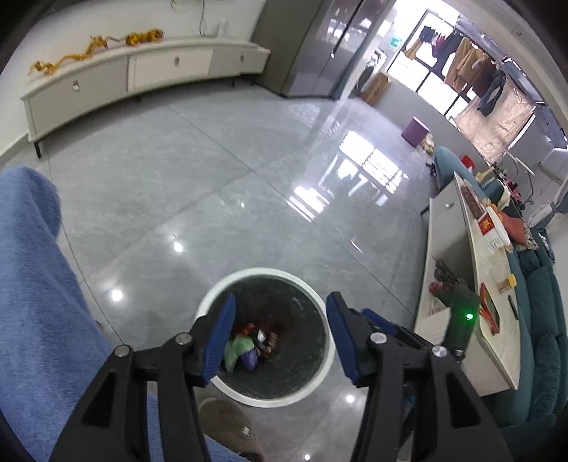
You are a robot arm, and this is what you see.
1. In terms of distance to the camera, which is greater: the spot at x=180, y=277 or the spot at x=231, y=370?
Farther: the spot at x=180, y=277
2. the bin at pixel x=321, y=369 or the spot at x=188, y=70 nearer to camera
Should be the bin at pixel x=321, y=369.
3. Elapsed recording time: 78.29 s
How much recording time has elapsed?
78.29 seconds
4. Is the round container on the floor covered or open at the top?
Open at the top
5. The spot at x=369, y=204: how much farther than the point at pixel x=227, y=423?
I'd say 779 mm.
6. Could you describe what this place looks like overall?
It looks like a living space seen from above through a wide-angle lens, with a shiny grey floor and dark gripper fingers at the bottom edge. A white cabinet stands along the far wall, and a cluttered table sits beside a teal sofa on the right. Clothes hang in front of a bright window in the upper right, and blue fabric fills the left side.
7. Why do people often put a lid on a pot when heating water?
A lid traps heat and steam, so the water boils faster and uses less energy.
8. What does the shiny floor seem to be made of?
Polished tile
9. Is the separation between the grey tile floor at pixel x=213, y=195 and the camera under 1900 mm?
Yes.
